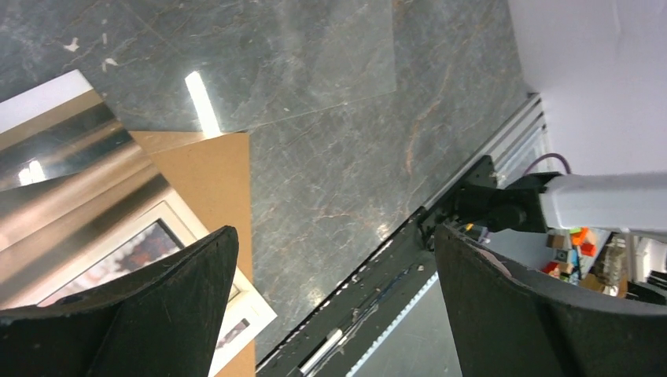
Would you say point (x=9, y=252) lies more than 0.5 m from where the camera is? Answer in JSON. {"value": false}
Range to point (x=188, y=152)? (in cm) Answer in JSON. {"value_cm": 31.0}
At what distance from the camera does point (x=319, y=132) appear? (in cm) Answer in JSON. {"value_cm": 39.3}
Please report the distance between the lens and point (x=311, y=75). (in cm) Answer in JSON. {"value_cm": 37.7}
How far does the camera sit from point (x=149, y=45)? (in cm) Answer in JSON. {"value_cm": 28.5}
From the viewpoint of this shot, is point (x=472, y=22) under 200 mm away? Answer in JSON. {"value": false}
